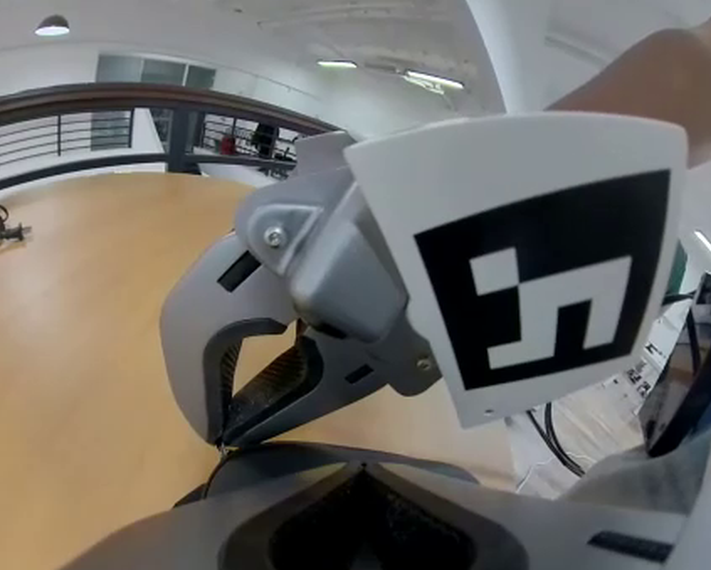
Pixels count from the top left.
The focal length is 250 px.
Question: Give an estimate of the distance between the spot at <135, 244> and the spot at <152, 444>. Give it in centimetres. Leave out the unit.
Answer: 28.1

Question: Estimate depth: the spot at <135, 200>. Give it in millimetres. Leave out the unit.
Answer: 393

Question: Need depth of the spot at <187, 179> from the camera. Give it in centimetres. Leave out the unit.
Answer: 58.5

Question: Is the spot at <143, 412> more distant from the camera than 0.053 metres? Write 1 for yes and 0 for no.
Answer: 1

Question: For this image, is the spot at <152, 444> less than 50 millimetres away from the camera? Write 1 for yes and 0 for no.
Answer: 0

